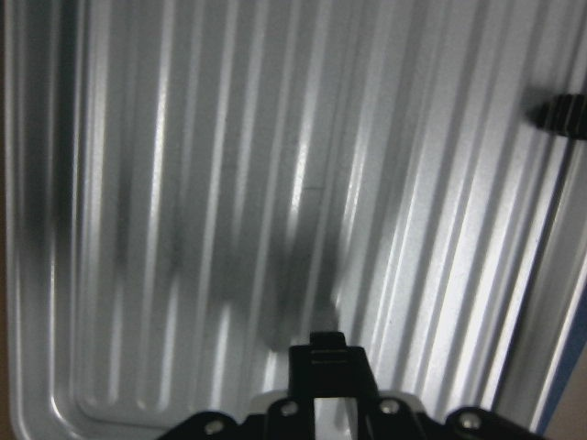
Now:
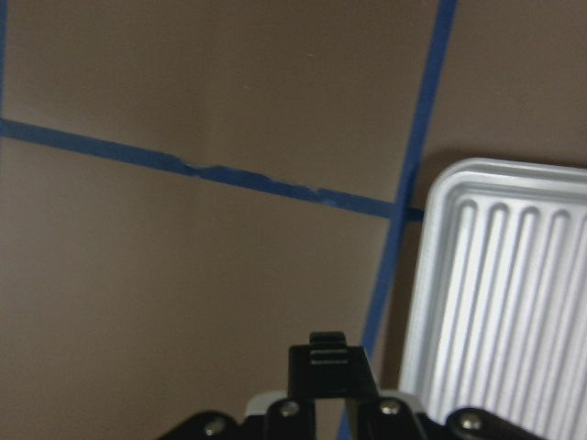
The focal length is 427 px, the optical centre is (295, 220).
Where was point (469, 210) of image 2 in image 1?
out of view
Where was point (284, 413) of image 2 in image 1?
on the gripper
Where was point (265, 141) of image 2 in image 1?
out of view
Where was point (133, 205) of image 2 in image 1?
out of view
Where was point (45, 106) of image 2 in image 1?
out of view
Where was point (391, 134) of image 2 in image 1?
out of view
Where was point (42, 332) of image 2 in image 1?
out of view
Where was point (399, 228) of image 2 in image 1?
out of view
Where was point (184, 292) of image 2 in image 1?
out of view
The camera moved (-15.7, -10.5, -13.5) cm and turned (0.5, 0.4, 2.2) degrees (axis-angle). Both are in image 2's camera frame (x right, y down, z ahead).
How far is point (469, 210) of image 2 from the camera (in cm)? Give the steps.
In image 1: out of view, so can't triangulate
Estimated depth ~ 26.5 cm
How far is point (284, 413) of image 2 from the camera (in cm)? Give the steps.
In image 1: it moves with the camera, so can't triangulate
Estimated depth ~ 11.1 cm
